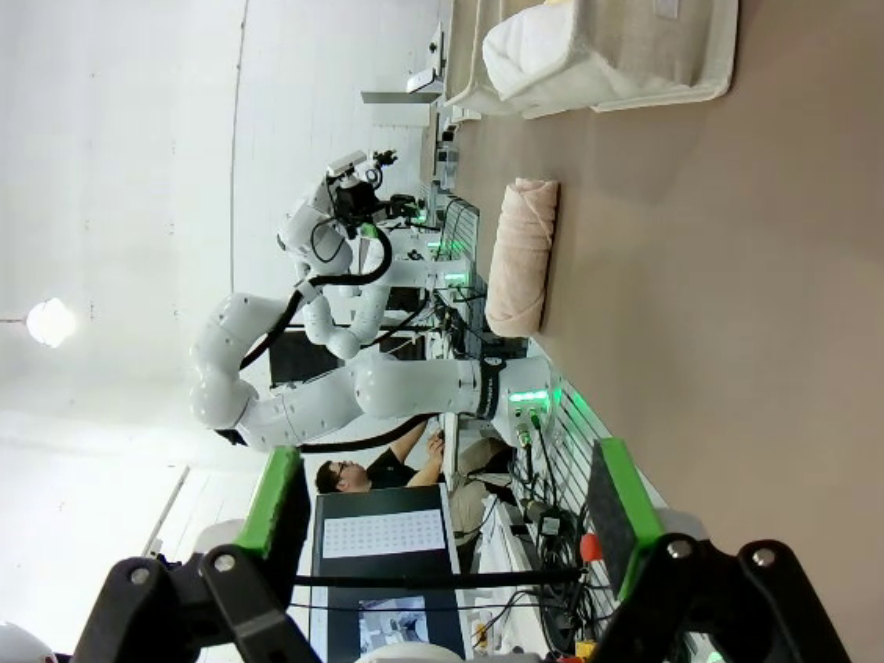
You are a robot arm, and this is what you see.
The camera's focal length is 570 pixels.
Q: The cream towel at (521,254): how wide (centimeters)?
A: 7.8 centimeters, roughly.
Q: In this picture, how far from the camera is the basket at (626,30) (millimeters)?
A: I'd say 336 millimeters.
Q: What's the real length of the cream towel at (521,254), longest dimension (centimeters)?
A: 21.0 centimeters end to end.
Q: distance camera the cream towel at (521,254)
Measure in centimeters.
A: Approximately 73.6 centimeters.
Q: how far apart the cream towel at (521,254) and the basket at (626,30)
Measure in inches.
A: Roughly 16.4 inches in a straight line.
